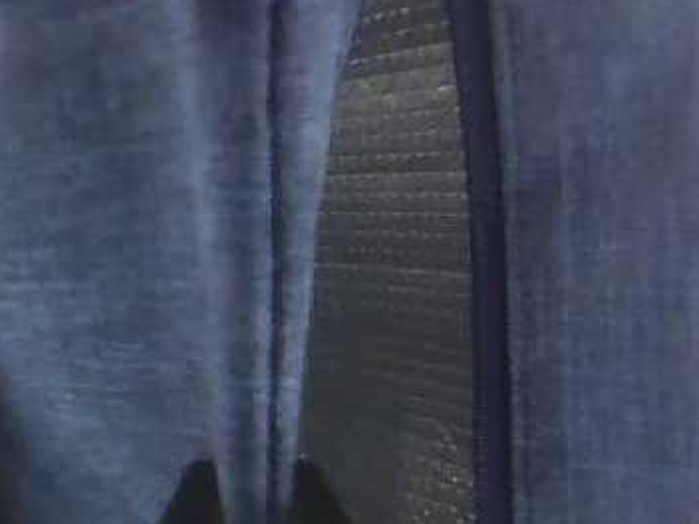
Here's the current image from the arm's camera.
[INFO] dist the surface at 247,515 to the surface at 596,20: 6 centimetres.
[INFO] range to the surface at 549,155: 11 centimetres.
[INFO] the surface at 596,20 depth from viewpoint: 11 centimetres.
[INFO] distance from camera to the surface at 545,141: 11 centimetres.
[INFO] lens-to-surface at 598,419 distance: 12 centimetres.
